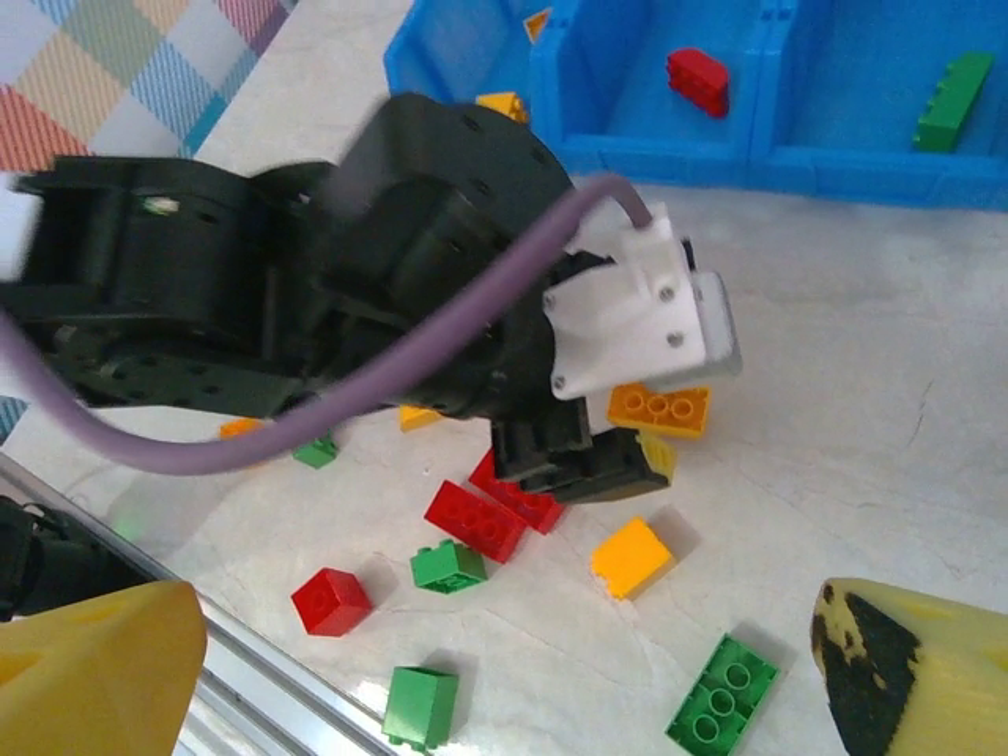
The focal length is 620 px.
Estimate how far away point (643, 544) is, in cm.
36.5
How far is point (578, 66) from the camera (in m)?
0.470
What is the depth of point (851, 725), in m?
0.084
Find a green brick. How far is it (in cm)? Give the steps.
Pixel: (421, 693)
Edges: (388, 703), (453, 714)
Size in the image = sqrt((453 - 388)**2 + (714 - 703)**2) = 66 px
Actual size ~ 4.2 cm
Distance from the camera = focal length * actual size / size in the image = 620 * 4.2 / 66 = 39.5 cm
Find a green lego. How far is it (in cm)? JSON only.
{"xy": [709, 725], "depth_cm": 33.1}
